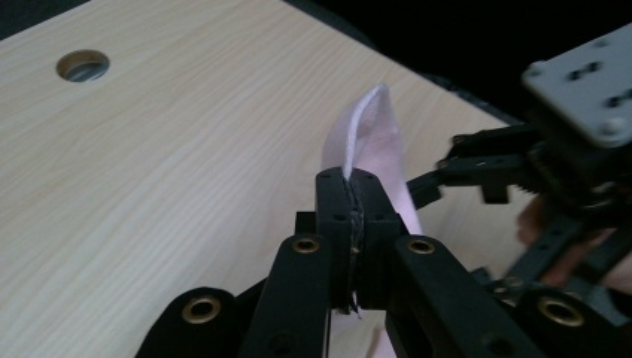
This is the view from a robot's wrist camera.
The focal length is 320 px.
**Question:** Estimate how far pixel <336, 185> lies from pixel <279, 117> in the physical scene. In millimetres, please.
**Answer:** Estimated: 252 mm.

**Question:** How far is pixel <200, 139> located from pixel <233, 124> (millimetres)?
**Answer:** I get 35 mm.

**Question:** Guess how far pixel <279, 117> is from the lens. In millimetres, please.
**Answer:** Depth: 337 mm.

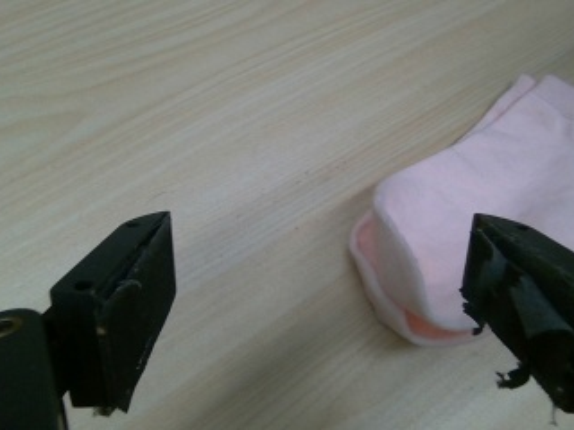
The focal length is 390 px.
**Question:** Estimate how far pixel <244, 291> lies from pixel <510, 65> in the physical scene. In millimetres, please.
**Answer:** Estimated: 209 mm.

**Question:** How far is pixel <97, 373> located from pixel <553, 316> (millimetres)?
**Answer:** I get 80 mm.

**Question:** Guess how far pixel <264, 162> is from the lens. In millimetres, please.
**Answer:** Depth: 185 mm.

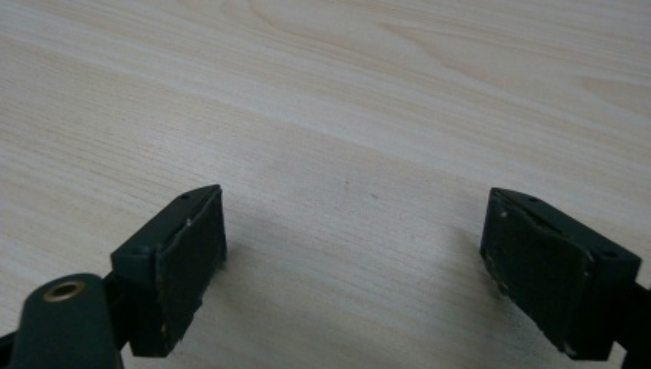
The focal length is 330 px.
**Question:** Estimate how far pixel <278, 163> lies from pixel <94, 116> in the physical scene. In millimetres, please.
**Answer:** Estimated: 78 mm.

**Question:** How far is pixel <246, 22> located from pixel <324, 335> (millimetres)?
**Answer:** I get 143 mm.

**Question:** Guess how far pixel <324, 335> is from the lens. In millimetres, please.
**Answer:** Depth: 96 mm.

